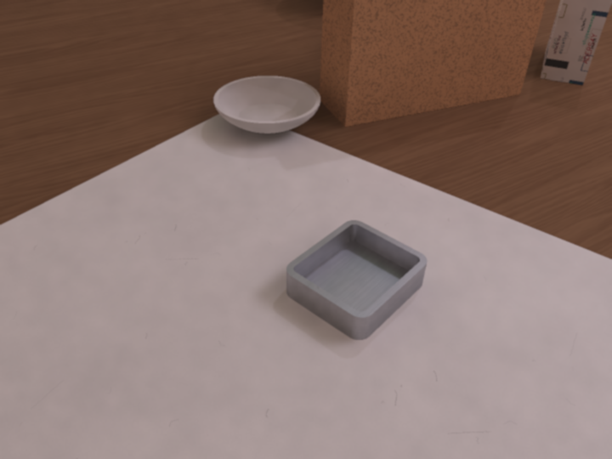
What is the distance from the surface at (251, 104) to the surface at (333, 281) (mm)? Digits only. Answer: 245
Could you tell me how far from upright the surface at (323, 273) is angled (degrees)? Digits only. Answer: 90
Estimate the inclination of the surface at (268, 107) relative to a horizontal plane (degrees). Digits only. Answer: 1
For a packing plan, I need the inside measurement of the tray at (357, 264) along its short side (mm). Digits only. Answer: 53
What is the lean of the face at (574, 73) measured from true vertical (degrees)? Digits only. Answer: 0
